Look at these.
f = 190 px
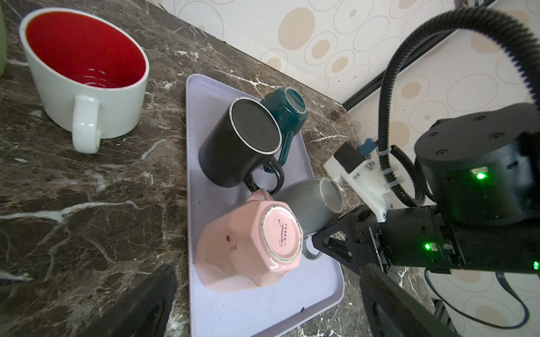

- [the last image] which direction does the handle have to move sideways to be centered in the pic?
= right
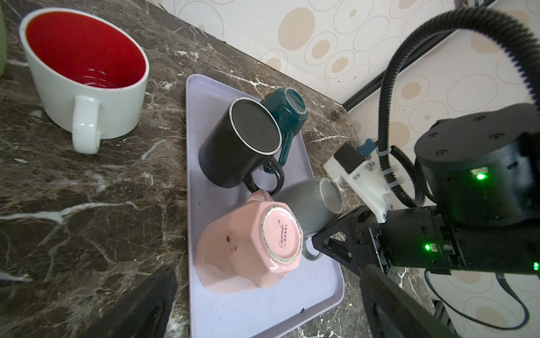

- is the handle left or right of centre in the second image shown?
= left
